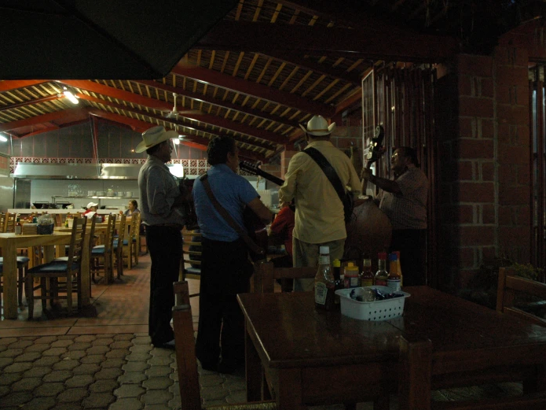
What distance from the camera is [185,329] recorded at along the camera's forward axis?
104cm

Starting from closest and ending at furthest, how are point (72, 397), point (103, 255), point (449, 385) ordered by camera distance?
point (449, 385) → point (72, 397) → point (103, 255)

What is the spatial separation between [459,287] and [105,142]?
15173mm

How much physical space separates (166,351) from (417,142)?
2788 mm

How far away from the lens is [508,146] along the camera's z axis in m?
3.84

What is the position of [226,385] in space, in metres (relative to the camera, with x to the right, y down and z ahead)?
(-0.27, 1.07, 2.54)

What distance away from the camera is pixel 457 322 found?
54.7 inches

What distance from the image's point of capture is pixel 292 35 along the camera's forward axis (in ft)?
11.9

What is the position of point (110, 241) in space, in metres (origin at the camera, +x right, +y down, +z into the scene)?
(-2.23, 0.51, 5.87)

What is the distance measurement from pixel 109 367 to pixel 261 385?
4.93 ft

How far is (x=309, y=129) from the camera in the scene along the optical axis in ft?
10.0

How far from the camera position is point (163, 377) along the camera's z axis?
2672 mm

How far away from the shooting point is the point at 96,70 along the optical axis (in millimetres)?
2464

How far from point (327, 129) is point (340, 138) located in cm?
289

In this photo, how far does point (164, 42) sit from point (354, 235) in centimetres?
192

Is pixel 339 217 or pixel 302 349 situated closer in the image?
pixel 302 349

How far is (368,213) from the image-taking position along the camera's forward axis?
3.28m

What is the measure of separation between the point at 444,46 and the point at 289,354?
3489 mm

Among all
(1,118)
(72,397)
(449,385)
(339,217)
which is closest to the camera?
(449,385)

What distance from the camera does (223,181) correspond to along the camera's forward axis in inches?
104

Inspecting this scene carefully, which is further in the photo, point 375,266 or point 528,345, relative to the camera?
point 375,266

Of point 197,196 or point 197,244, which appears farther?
point 197,244

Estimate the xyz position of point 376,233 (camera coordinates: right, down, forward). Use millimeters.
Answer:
(784, 214, 3283)
